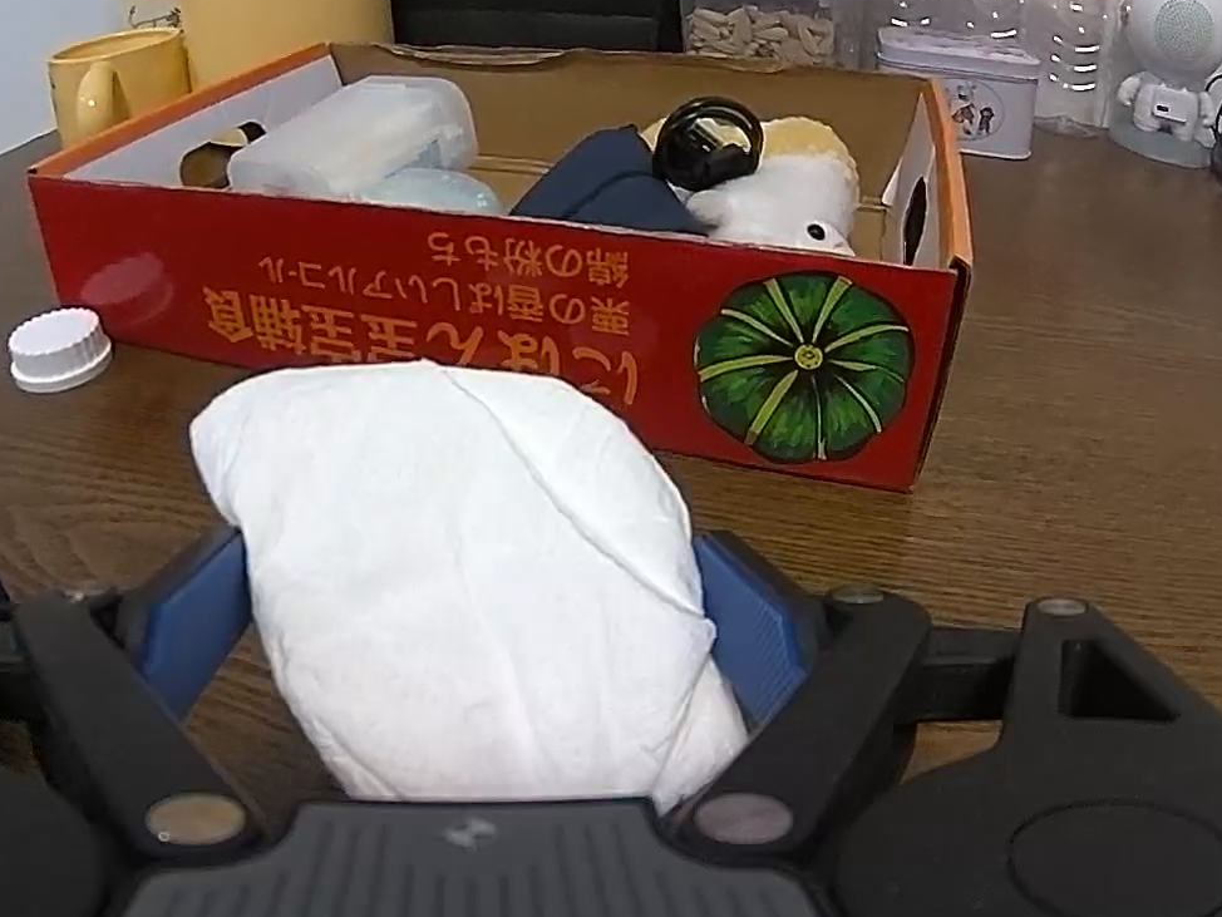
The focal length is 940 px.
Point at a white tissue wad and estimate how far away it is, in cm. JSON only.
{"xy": [474, 588], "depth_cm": 11.8}
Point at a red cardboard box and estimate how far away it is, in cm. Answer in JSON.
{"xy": [796, 361], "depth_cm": 23.6}
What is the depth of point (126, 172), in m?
0.38
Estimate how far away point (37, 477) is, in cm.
27.6
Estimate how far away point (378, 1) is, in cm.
57.9
